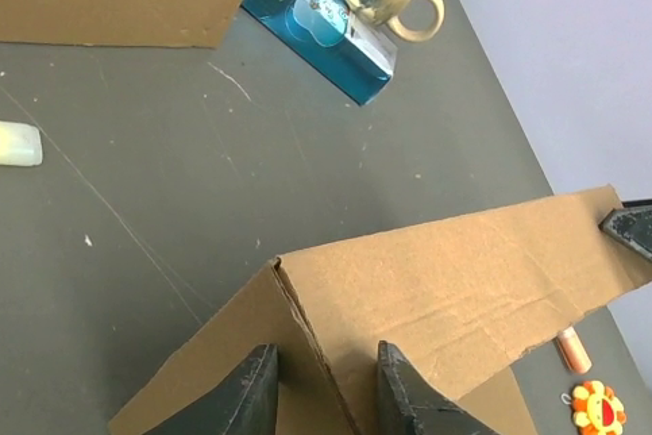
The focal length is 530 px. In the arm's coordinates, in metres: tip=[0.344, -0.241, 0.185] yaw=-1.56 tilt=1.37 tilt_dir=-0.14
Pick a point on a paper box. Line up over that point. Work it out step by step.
Paper box: at (39, 4)
Spot straight below the gripper: (324, 358)
Error right in the picture ≈ -0.101 m
Error up in the picture ≈ 0.222 m
Picture right, in the arm's axes = (cos(yaw), sin(yaw)) = (cos(-1.56), sin(-1.56)) = (0.011, -1.000)
Picture up, in the arm's axes = (-sin(yaw), cos(yaw)) = (1.000, 0.011)
Move = error right · picture right + error up · picture up = -0.101 · (0.011, -1.000) + 0.222 · (1.000, 0.011) = (0.221, 0.103) m
New position = tip + move = (0.344, -0.241) + (0.221, 0.103) = (0.565, -0.138) m
Distance to move = √(0.221² + 0.103²) = 0.244 m
Already lined up (within 0.02 m)? 0.244 ≥ 0.02, so no
